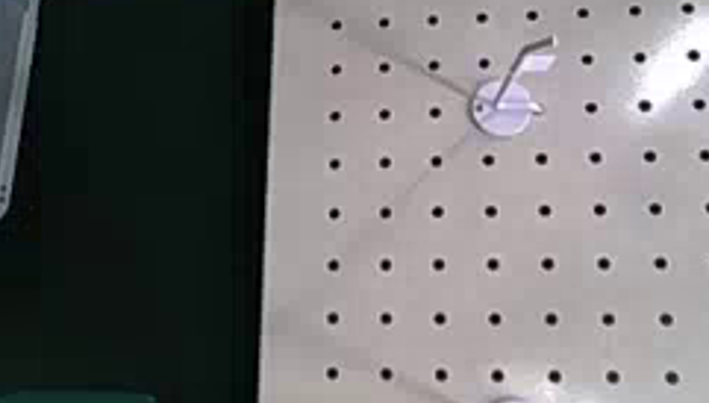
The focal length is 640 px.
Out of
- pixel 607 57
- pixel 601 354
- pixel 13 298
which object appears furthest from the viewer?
pixel 13 298

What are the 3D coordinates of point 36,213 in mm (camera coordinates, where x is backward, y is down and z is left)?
(-394, 7, 200)

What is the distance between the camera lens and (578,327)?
335mm

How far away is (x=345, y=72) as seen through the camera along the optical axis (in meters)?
0.38

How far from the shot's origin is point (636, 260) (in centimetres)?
33.8

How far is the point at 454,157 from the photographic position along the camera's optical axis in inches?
14.12

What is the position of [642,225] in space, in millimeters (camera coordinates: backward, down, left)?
(-341, 12, -152)

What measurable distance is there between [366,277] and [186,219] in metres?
0.12

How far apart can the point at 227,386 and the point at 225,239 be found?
84 millimetres

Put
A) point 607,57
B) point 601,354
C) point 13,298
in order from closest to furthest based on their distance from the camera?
1. point 601,354
2. point 607,57
3. point 13,298

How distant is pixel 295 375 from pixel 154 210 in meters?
0.13

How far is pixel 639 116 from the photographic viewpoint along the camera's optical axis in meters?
0.35

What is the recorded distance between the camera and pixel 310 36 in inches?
15.06

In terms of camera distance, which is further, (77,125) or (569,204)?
(77,125)

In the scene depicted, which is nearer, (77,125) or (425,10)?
(425,10)

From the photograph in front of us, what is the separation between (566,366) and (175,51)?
0.30 metres

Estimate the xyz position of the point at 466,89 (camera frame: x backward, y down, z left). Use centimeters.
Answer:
(-36.6, -6.5, -6.4)

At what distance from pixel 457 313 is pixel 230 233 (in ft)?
0.46

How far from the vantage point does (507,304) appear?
0.34 metres

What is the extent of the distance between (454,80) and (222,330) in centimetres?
19.7

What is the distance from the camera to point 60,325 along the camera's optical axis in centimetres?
37.8

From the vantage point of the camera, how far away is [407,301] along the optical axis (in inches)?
13.66
